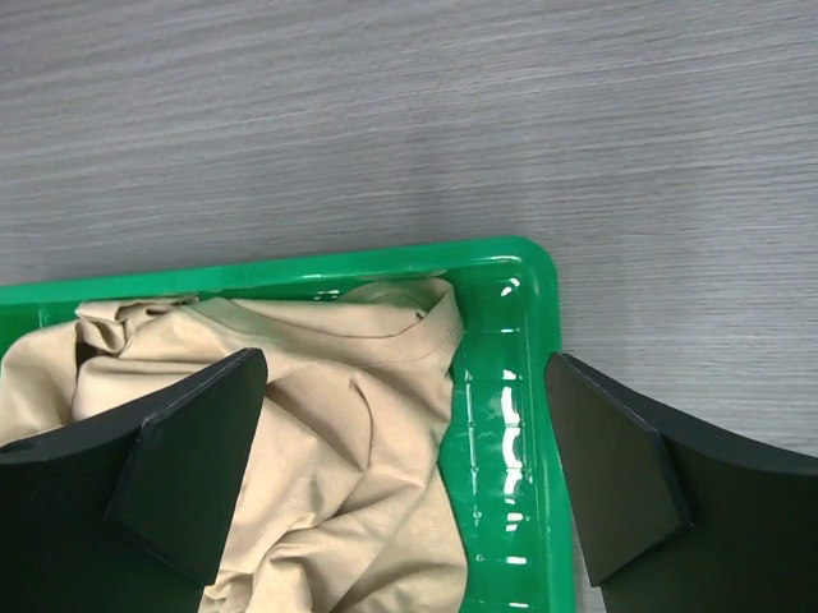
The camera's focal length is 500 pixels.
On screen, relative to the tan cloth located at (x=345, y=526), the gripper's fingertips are higher.
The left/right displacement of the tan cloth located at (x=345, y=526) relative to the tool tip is 0.033 m to the left.
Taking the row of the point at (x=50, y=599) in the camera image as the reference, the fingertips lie above it.
